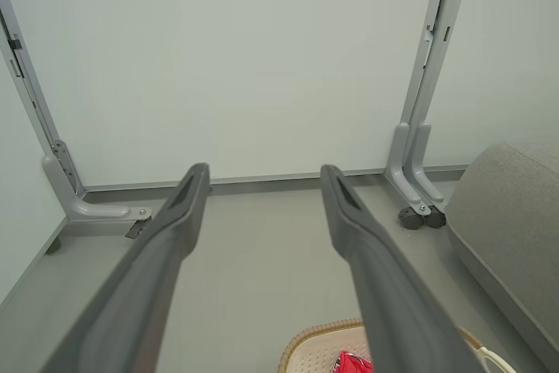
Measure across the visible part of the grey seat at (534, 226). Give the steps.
Real span ≈ 35.8 cm
Edges: (534, 145), (534, 350)
Apparent span = 350 - 145 = 205 px
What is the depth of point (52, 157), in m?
0.636
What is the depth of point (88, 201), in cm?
86.2
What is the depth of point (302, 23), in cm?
65.4
